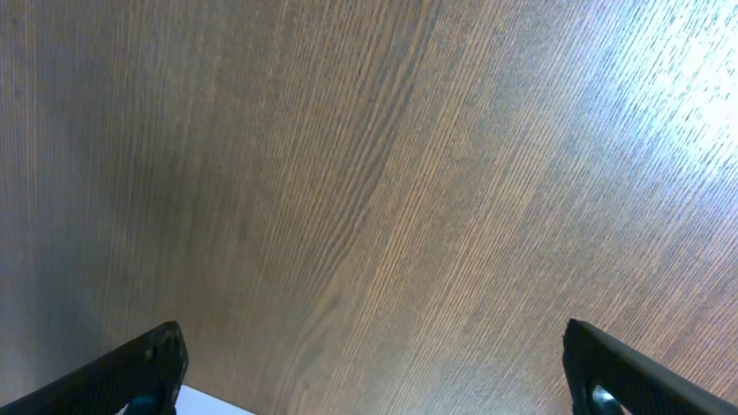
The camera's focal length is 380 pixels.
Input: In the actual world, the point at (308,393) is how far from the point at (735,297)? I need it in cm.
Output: roughly 32.8cm
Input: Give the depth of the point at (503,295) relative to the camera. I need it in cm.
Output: roughly 27.5cm
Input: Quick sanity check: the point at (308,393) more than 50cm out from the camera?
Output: no
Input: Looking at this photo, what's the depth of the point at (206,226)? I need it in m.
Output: roughly 0.301m
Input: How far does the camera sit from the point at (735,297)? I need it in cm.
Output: roughly 24.9cm
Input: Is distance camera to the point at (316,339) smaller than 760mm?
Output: yes
